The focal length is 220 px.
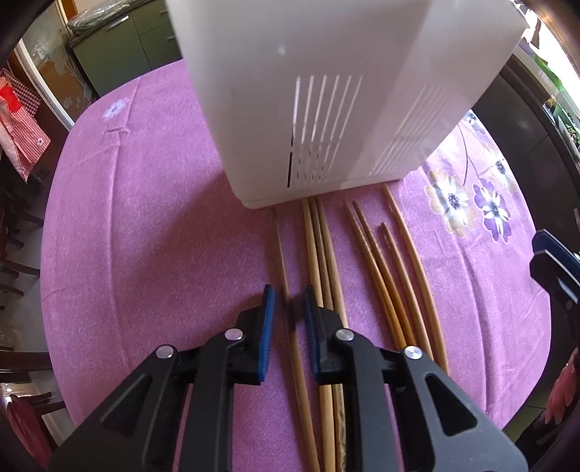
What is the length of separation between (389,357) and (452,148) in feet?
0.75

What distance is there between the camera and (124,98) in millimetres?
189

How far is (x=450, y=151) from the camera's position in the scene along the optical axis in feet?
0.57

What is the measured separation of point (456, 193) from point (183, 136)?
25.2cm

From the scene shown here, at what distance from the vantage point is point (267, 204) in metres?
0.14

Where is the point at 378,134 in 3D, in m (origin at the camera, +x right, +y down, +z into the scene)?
(0.043, -0.049, 0.092)

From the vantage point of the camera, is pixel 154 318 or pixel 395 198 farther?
pixel 395 198

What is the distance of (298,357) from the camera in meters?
0.12

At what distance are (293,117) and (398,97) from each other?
0.04 m

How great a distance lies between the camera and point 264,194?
128 millimetres

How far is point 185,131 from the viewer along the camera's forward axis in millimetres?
167

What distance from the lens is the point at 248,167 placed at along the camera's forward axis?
0.10 m

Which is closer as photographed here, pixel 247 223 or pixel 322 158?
pixel 322 158

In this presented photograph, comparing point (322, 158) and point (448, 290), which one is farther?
point (448, 290)

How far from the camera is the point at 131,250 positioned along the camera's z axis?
134 millimetres

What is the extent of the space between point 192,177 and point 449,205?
0.21 metres

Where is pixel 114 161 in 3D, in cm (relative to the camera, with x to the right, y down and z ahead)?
(-16.7, -7.4, 15.8)

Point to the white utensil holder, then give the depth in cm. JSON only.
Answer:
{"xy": [326, 91], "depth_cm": 6.2}
